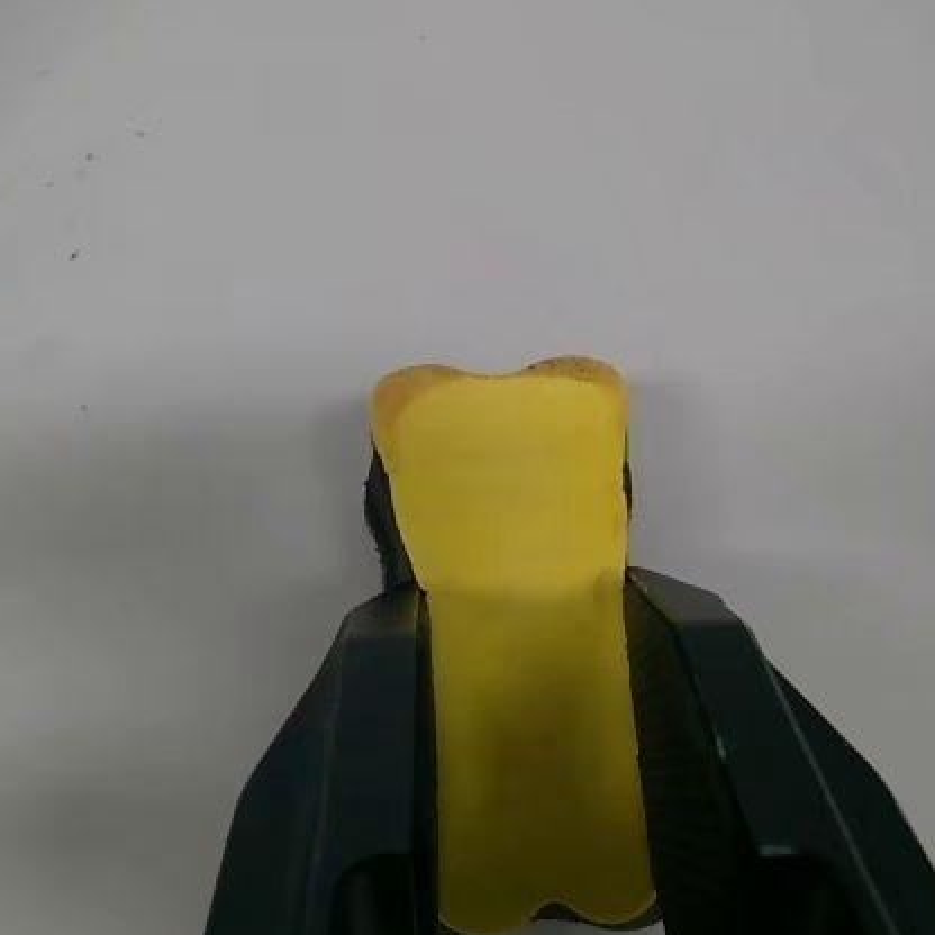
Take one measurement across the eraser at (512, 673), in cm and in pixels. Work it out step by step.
Real span ≈ 5.9 cm
Edges: (494, 373), (527, 923)
Span in the image = √((527 - 494)² + (923 - 373)²) = 551 px
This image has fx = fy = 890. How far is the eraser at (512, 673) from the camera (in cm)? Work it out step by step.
Depth = focal length · real span / span in the image = 890 · 5.9 / 551 = 9.5 cm
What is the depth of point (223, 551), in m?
0.121
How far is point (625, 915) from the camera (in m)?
0.090
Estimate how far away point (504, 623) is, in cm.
9.4
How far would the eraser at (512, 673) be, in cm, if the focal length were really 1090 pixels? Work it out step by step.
Depth = focal length · real span / span in the image = 1090 · 5.9 / 551 = 11.7 cm
